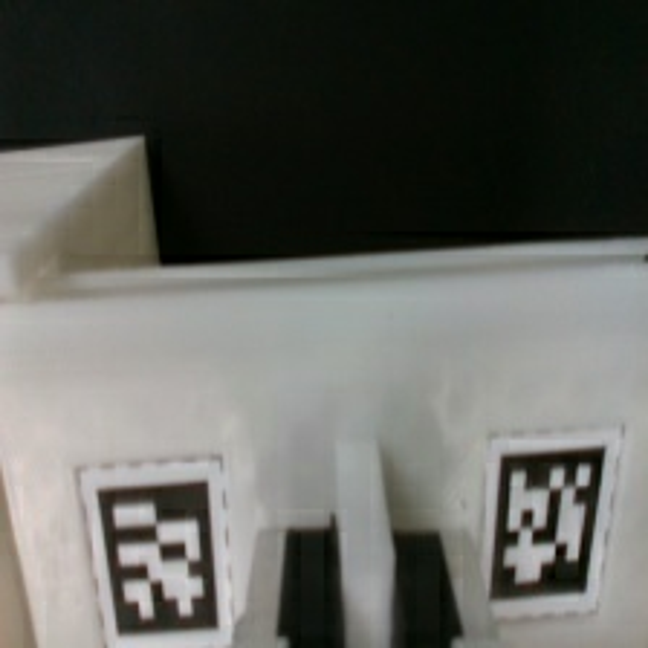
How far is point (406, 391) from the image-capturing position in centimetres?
10.6

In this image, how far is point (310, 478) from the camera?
0.110 m

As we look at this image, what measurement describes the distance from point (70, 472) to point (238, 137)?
63 mm

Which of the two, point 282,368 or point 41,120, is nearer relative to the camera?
point 282,368

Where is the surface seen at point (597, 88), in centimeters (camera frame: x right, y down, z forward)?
(7.2, -3.5, 12.3)

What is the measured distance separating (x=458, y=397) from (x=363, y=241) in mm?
40

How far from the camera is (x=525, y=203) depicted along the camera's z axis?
0.425 feet

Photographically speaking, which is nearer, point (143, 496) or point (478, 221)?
point (143, 496)

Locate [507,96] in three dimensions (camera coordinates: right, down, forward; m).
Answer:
(0.048, -0.034, 0.123)

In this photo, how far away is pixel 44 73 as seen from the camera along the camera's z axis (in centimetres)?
12.4

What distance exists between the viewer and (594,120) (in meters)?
0.124

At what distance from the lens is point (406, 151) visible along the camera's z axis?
0.127m

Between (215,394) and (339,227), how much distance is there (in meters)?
0.047

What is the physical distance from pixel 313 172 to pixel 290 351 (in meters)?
0.038

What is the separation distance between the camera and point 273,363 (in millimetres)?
103

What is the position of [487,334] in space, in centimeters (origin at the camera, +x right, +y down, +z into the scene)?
(3.6, 0.2, 10.3)

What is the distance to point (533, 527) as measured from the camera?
0.380 feet

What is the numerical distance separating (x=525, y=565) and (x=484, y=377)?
0.034 meters

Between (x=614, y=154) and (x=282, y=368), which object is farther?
(x=614, y=154)

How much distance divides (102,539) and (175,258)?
0.154 ft

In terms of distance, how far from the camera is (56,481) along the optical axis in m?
0.108
